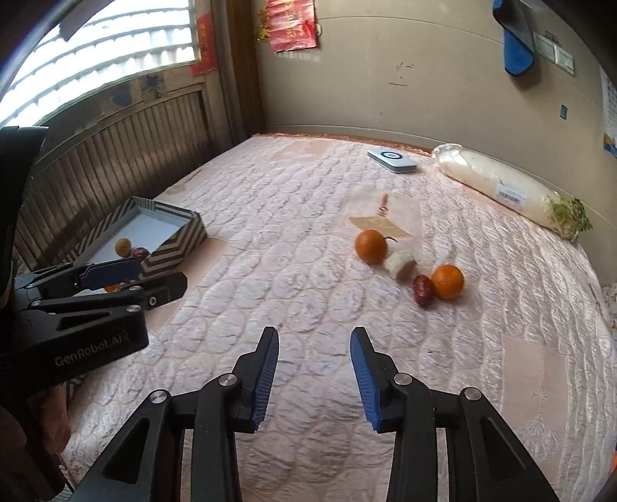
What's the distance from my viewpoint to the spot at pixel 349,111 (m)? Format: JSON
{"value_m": 0.614}
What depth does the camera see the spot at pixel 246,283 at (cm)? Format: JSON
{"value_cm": 22.0}
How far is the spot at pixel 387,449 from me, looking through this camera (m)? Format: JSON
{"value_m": 0.117}
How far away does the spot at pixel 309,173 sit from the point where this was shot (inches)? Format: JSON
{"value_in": 14.9}
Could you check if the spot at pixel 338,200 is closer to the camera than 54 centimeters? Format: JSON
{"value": true}
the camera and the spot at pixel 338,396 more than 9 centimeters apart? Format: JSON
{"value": true}
